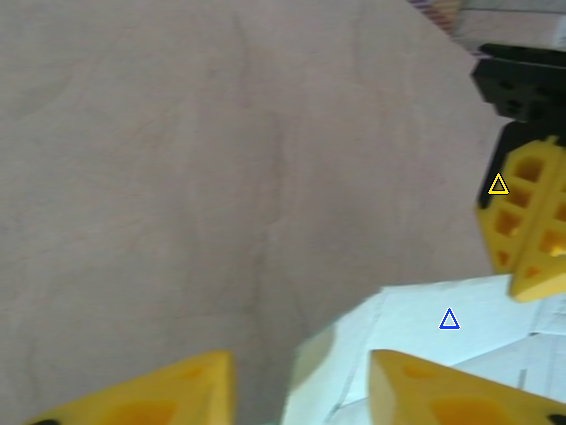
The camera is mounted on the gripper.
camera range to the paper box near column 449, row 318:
15.0 cm.
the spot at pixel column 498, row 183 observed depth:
17.8 cm.
